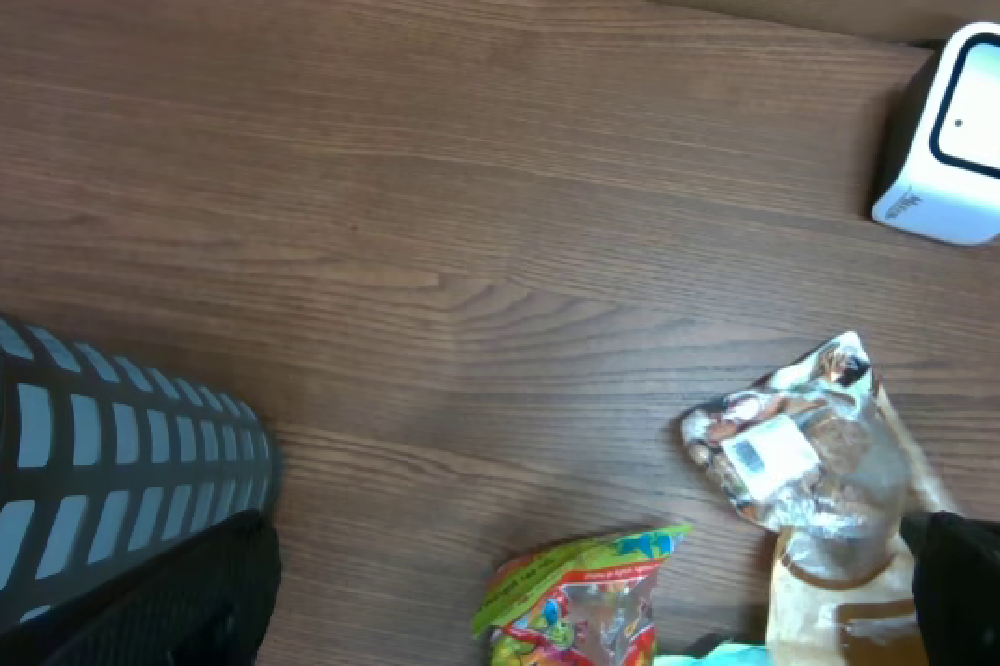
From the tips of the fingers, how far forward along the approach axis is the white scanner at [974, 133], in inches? 13.6 in
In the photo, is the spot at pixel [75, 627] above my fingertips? no
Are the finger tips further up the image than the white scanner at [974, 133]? no
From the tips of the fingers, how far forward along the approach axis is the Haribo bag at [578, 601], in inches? 7.1 in
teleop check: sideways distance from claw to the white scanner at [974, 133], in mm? 255 mm to the right
